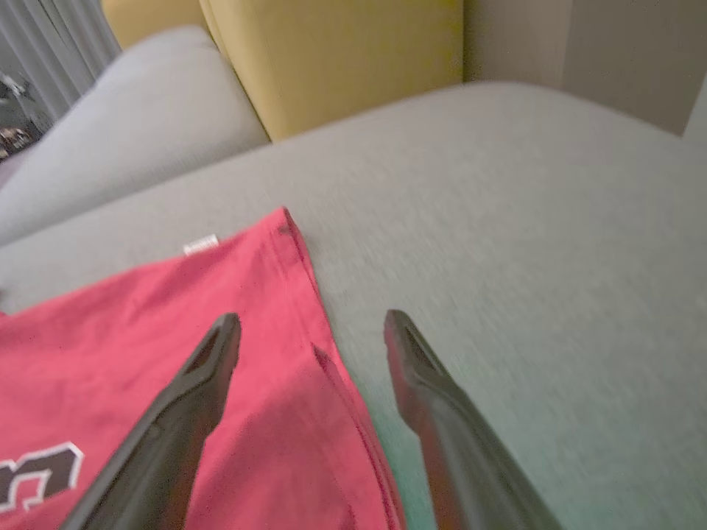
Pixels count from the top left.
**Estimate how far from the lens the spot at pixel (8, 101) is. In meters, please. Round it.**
Roughly 2.44 m

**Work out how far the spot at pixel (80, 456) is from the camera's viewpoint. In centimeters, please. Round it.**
Roughly 16 cm

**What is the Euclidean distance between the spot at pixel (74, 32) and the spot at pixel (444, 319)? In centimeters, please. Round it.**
Roughly 388 cm

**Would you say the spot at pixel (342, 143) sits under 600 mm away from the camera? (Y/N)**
Y

